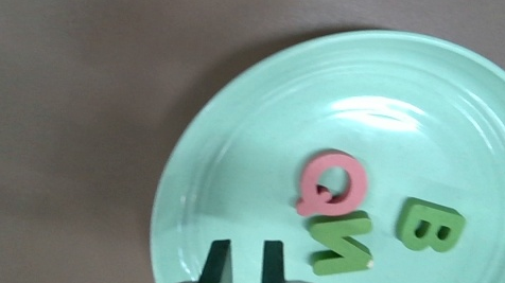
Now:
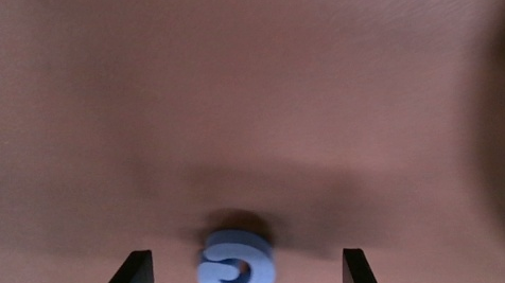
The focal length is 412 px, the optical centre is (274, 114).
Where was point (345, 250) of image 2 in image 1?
on the gripper
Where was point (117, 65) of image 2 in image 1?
[90, 209]
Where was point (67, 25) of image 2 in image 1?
[66, 179]
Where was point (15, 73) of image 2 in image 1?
[19, 199]
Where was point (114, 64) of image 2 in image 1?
[88, 207]
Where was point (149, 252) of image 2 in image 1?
on the gripper
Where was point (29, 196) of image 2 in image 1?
out of view
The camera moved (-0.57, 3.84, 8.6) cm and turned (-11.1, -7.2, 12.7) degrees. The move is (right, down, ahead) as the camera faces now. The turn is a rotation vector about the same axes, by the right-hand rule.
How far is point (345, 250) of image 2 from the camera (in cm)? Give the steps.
Match in image 1: it moves with the camera, so can't triangulate
Depth by eye ≈ 14.4 cm
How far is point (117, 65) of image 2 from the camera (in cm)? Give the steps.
Match in image 1: (90, 209)
Lens distortion: small
Without the rotation = (90, 209) rotated by (11.1, 7.2, -12.7) degrees = (168, 155)
Shift in y = 155 − 65 = 90 px
Pixels from centre = 155 − 114 = 41 px
Depth = (focal length × move down − pixels from centre × move ahead) / shift = (412 × 3.84 − 41 × 8.6) / 90 = (1582.08 − 352.6) / 90 = 1229.48 / 90 = 13.7 cm
